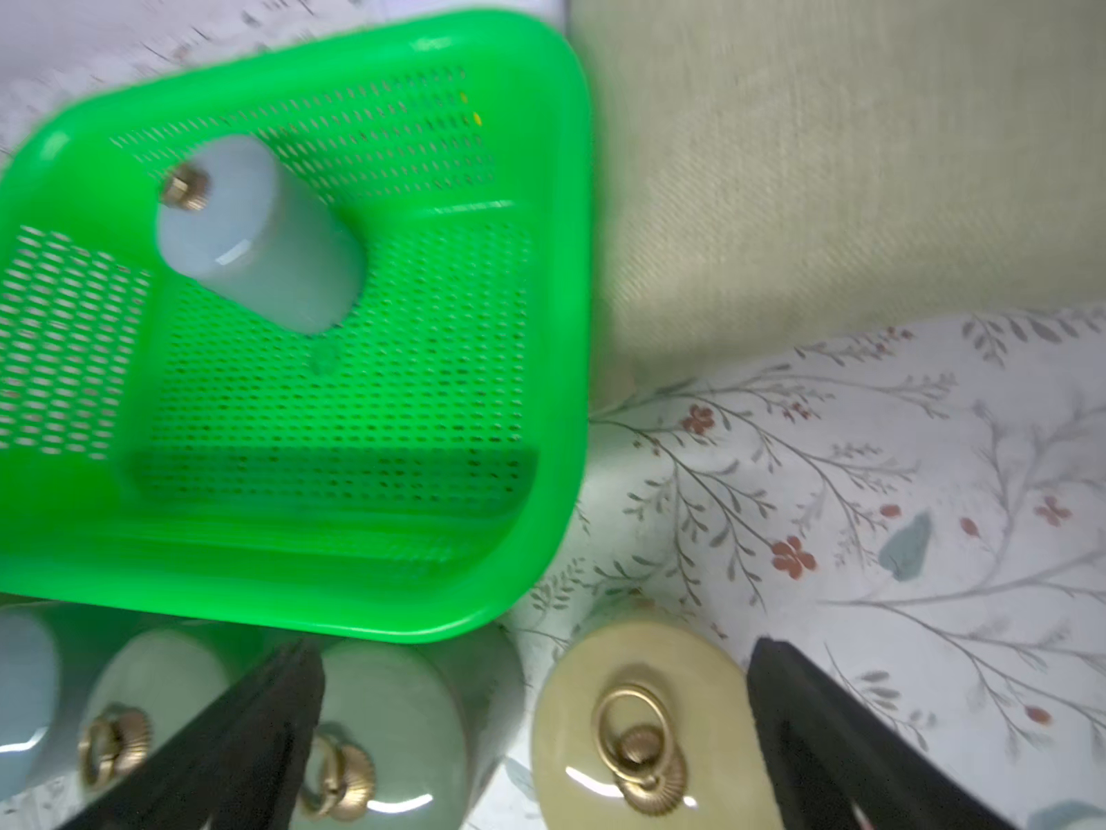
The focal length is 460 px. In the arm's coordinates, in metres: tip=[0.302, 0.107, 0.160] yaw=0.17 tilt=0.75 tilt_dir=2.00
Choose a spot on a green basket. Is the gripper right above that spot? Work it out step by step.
Green basket: at (150, 454)
Where the gripper would land: (605, 591)
Gap right in the picture ≈ -0.326 m
Gap up in the picture ≈ 0.077 m
Picture right, in the arm's axes = (cos(yaw), sin(yaw)) = (cos(0.17), sin(0.17)) = (0.986, 0.169)
Picture up, in the arm's axes = (-sin(yaw), cos(yaw)) = (-0.169, 0.986)
Move = gap right × picture right + gap up × picture up = -0.326 × (0.986, 0.169) + 0.077 × (-0.169, 0.986) = (-0.334, 0.021) m
Target = tip + move = (0.302, 0.107) + (-0.334, 0.021) = (-0.032, 0.128) m
Length of the move = √((-0.334)² + 0.021²) = 0.335 m
Lined up (within 0.02 m)? 0.335 ≥ 0.02, so no
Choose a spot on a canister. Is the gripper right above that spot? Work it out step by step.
Canister: at (12, 684)
Where the gripper would land: (605, 591)
Gap right in the picture ≈ -0.263 m
Gap up in the picture ≈ -0.038 m
Picture right, in the arm's axes = (cos(yaw), sin(yaw)) = (cos(0.17), sin(0.17)) = (0.986, 0.169)
Picture up, in the arm's axes = (-sin(yaw), cos(yaw)) = (-0.169, 0.986)
Move = gap right × picture right + gap up × picture up = -0.263 × (0.986, 0.169) + (-0.038) × (-0.169, 0.986) = (-0.253, -0.082) m
Target = tip + move = (0.302, 0.107) + (-0.253, -0.082) = (0.049, 0.025) m
Length of the move = √((-0.253)² + (-0.082)²) = 0.266 m
Lined up (within 0.02 m)? 0.266 ≥ 0.02, so no
